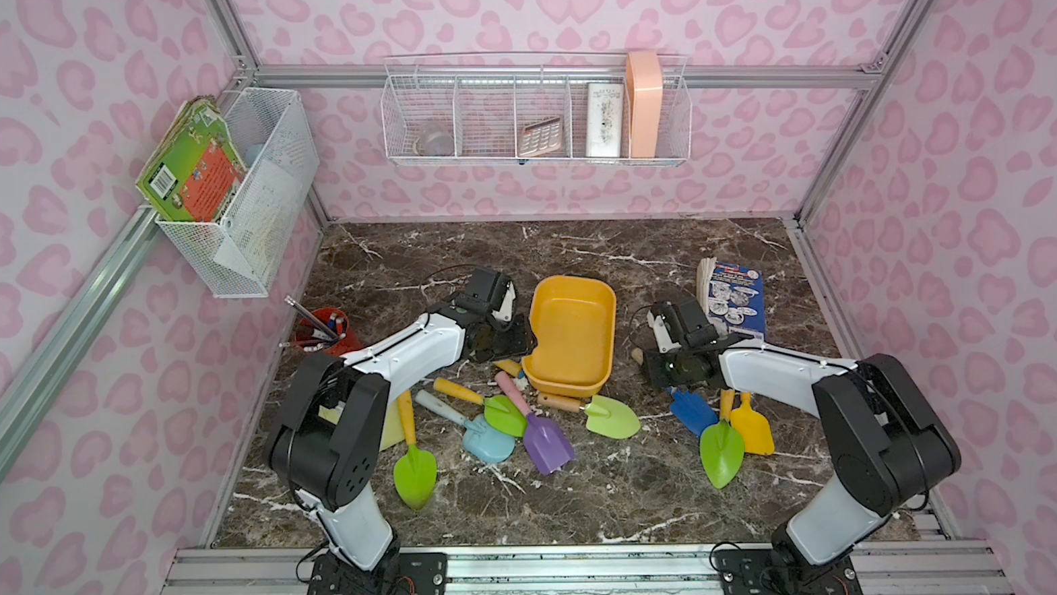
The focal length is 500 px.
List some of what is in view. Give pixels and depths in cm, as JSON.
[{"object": "white papers in basket", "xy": [266, 197], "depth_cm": 87.4}, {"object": "round clear object on shelf", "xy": [431, 143], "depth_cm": 94.8}, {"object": "green red book", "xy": [194, 172], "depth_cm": 73.2}, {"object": "pink box on shelf", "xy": [643, 74], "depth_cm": 83.3}, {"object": "purple shovel pink handle", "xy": [549, 447], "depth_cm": 86.8}, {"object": "small pink calculator", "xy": [545, 136], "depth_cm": 96.3}]
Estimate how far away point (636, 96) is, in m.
0.835
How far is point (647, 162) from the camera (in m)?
0.953
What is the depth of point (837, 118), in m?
1.070
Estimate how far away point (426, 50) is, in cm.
95.2
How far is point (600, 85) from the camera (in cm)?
95.0
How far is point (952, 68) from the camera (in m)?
0.840
